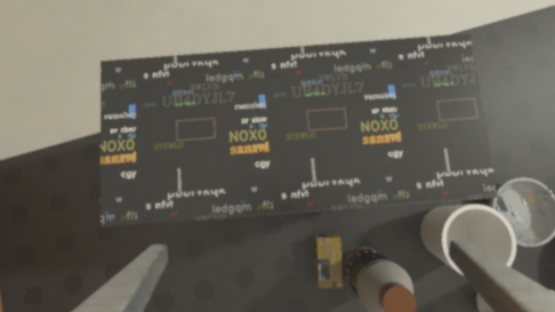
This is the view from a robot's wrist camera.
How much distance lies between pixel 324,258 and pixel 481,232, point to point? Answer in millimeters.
193 mm
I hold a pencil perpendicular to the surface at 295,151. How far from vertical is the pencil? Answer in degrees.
0 deg
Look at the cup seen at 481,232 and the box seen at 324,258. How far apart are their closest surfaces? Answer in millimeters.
105 mm
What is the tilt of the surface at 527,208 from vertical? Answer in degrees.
90 deg
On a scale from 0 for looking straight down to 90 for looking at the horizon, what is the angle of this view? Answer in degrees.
5 deg
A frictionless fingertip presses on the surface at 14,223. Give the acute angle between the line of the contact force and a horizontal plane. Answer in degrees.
90 deg
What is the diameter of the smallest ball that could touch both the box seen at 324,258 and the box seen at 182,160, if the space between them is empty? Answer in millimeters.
49 mm
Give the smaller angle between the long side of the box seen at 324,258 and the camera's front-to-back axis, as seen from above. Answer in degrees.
2 deg
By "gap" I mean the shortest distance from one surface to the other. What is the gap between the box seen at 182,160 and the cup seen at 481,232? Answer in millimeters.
52 mm
